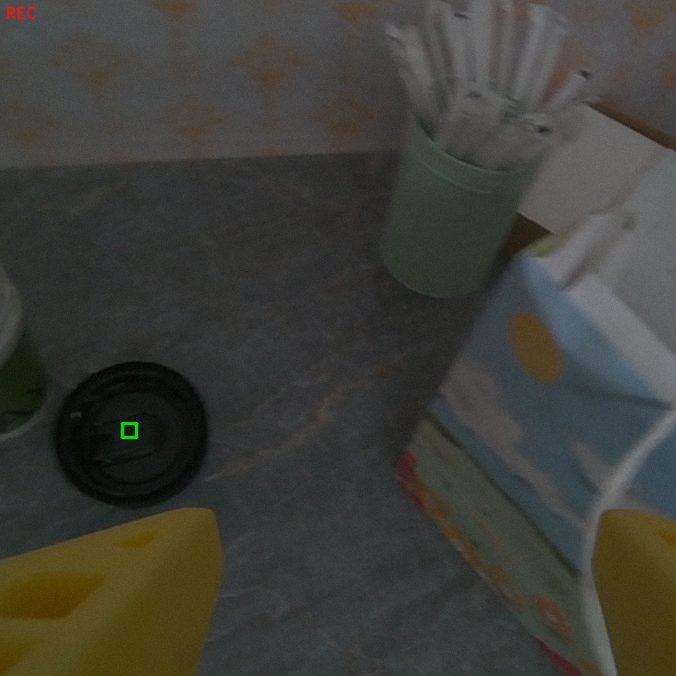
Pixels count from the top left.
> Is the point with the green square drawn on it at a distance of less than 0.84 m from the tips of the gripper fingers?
Yes
